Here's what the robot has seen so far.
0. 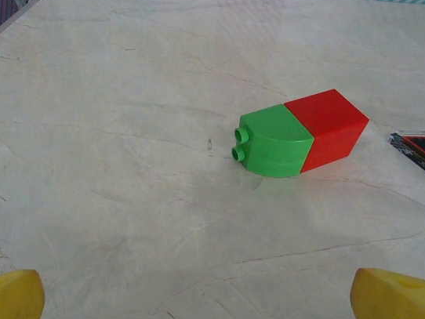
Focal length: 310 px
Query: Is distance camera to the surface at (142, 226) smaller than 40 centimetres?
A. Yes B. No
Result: A
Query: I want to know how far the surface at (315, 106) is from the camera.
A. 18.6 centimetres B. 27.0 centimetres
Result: A
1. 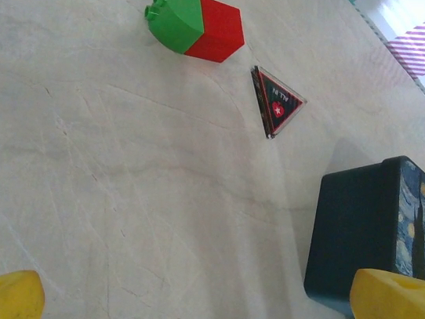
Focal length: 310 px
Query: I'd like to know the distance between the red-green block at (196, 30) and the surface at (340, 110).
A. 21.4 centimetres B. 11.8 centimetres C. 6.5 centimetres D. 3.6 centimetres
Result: A
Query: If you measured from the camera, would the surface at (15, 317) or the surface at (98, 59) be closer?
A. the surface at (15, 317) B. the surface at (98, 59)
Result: A
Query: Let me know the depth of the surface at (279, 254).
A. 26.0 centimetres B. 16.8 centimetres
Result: A
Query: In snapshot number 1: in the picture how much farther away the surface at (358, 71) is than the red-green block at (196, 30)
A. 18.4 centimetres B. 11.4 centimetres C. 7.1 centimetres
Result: A
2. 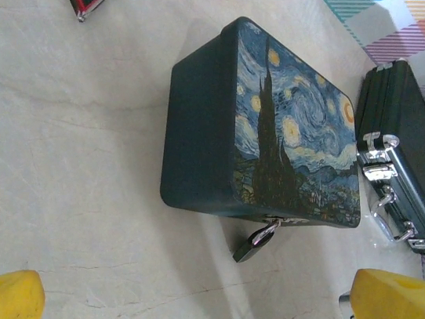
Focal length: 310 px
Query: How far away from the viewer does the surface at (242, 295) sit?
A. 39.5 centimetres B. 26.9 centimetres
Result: B
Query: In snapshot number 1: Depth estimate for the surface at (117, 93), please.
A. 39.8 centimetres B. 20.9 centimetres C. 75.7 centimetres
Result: B
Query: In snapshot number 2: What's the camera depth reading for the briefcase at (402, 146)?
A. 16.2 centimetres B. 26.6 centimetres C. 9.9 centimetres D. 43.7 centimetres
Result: D
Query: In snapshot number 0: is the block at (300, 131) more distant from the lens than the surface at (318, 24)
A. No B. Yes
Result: A
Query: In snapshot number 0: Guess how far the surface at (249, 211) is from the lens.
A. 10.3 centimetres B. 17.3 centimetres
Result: B
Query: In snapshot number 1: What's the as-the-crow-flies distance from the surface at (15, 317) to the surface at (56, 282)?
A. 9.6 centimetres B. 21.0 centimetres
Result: A
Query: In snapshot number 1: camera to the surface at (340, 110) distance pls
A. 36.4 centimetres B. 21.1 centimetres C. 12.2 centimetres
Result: A
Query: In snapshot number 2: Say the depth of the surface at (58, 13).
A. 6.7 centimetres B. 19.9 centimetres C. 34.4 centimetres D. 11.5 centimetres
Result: B
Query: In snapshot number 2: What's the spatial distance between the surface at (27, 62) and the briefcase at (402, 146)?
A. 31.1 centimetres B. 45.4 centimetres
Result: B
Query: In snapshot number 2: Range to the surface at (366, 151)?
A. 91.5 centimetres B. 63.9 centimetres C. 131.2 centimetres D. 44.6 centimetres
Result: D
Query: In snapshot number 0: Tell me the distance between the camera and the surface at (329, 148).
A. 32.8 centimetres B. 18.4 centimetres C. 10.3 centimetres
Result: B
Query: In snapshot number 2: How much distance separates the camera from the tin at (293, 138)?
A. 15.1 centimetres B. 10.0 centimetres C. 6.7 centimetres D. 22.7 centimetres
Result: D
